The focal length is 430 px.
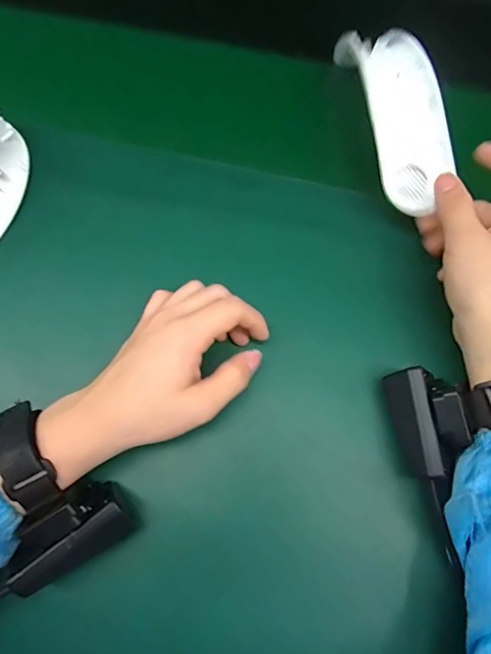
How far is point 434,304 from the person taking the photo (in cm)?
31.5

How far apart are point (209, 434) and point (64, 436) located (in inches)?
4.67

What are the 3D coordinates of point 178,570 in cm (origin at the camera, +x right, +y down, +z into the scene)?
(-4.8, 17.5, 30.7)

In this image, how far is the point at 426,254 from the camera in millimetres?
325

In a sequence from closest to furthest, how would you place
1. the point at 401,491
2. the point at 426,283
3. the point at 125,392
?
the point at 125,392, the point at 401,491, the point at 426,283

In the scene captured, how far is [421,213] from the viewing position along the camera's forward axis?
0.32m

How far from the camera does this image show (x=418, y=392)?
27.5cm

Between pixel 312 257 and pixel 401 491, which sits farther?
pixel 312 257

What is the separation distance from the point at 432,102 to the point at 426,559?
12.84 inches

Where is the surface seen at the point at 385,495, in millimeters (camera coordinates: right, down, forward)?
(96, 117, 296)

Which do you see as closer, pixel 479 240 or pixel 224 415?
pixel 479 240

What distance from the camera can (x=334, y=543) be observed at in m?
0.30

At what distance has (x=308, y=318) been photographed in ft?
1.15

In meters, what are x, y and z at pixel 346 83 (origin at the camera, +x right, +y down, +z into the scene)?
(0.097, -0.235, 0.415)

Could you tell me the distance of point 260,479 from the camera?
328mm

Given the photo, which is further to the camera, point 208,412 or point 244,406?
point 244,406

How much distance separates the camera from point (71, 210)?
363mm

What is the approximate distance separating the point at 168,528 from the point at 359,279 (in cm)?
23.8

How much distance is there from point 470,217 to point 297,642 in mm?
296

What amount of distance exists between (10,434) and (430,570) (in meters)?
0.27

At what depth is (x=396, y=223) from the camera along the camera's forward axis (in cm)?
33.3

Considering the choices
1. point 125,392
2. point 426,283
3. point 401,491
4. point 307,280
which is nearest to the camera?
point 125,392

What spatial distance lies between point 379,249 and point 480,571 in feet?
0.72
